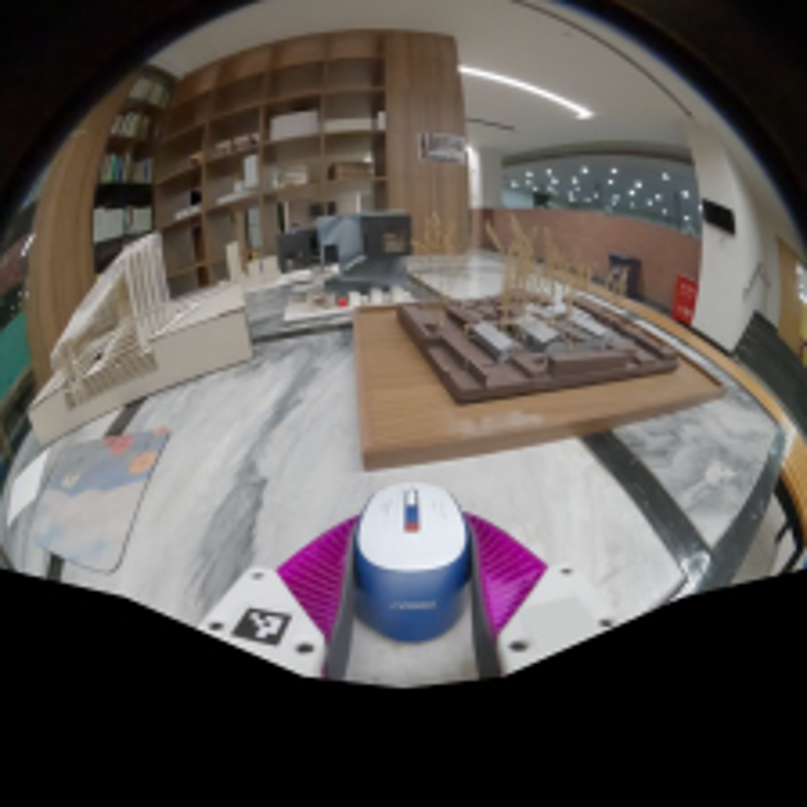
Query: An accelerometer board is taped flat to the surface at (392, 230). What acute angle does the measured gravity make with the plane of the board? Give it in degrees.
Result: roughly 0 degrees
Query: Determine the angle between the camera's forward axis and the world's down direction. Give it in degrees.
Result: roughly 57 degrees
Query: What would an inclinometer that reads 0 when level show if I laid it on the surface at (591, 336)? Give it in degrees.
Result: roughly 14 degrees
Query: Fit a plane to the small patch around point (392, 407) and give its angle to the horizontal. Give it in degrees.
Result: roughly 1 degree
